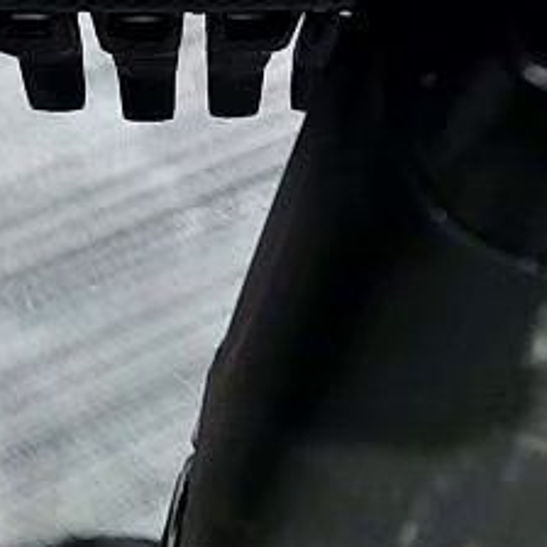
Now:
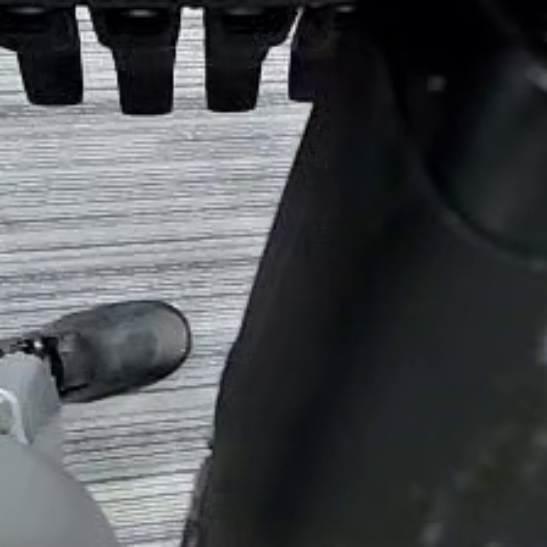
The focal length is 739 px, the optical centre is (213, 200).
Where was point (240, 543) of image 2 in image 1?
on the gripper
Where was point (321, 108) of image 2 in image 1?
on the gripper
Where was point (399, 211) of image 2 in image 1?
on the gripper
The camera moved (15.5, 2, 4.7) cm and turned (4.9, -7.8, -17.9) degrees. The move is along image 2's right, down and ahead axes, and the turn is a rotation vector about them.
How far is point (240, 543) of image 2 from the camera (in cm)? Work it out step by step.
In image 1: it moves with the camera, so can't triangulate
Depth ≈ 6.4 cm
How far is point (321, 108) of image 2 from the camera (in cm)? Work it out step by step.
In image 1: it moves with the camera, so can't triangulate
Depth ≈ 6.0 cm
